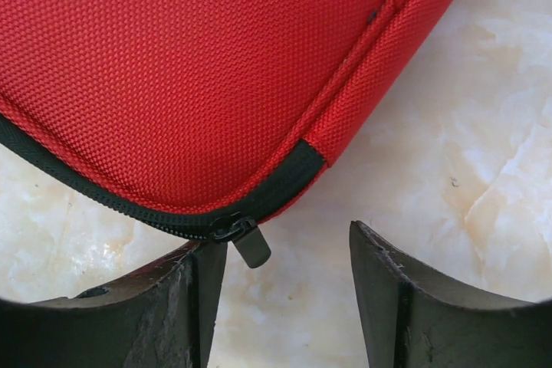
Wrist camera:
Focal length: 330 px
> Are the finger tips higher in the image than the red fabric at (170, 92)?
no
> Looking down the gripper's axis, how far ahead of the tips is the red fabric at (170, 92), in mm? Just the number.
8
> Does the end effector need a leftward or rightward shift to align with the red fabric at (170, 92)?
left
